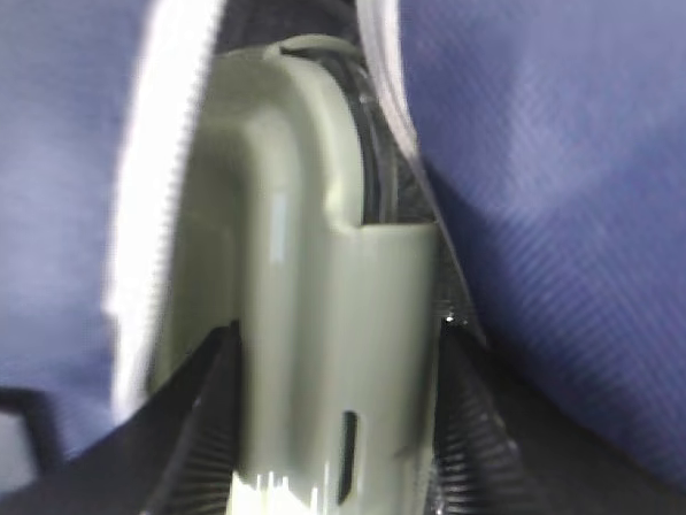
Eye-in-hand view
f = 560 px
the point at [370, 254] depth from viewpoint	3.6 inches
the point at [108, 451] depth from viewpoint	2.9 inches
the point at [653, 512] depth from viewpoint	2.3 inches
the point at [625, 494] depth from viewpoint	2.5 inches
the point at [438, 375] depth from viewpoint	4.2 inches
